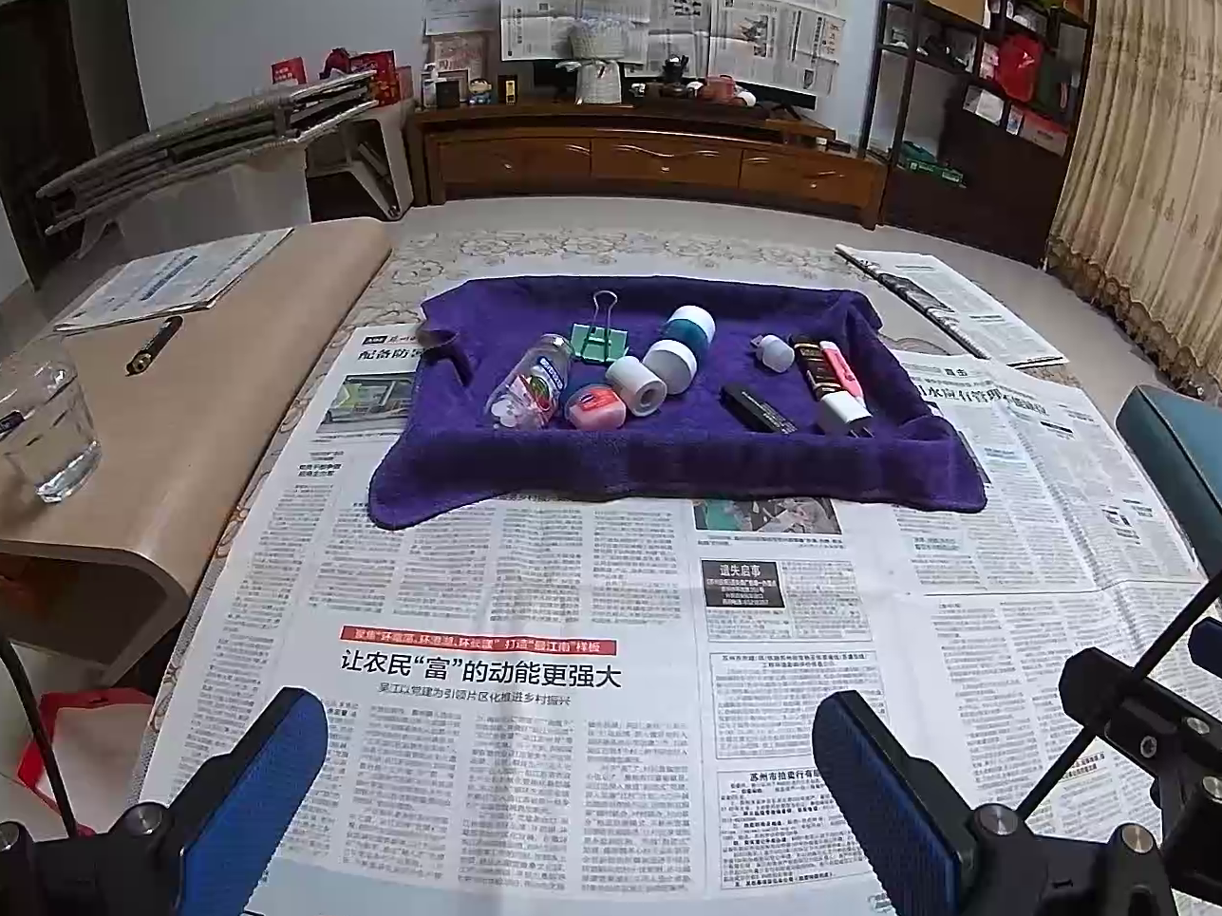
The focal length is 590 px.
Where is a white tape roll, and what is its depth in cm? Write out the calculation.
Position in the image: (639, 389)
Edges: (613, 362), (658, 407)
Apparent span = sqrt((658 - 613)**2 + (407 - 362)**2) = 64 px
Real span ~ 4.1 cm
Depth = focal length * real span / apparent span = 590 * 4.1 / 64 = 37.8 cm
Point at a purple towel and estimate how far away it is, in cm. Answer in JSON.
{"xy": [692, 449], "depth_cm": 31.5}
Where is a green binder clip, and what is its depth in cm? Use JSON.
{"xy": [592, 342], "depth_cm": 41.6}
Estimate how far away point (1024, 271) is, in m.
1.89
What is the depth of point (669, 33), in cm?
154.9
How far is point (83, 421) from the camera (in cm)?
27.8
